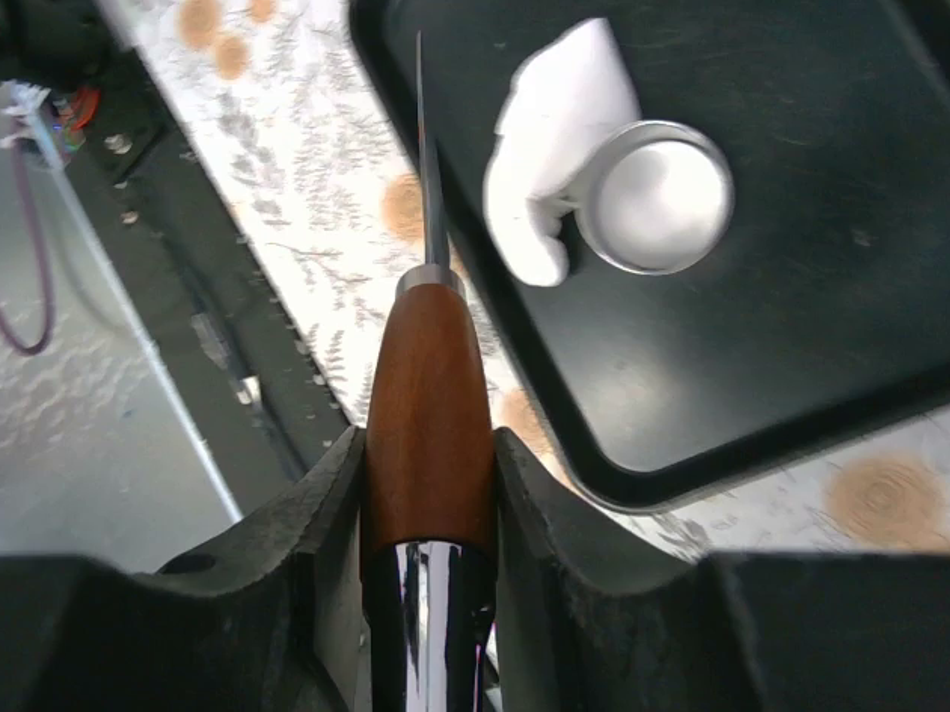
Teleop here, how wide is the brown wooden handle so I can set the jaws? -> 2.4 cm.
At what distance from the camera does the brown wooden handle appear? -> 12.3 cm.
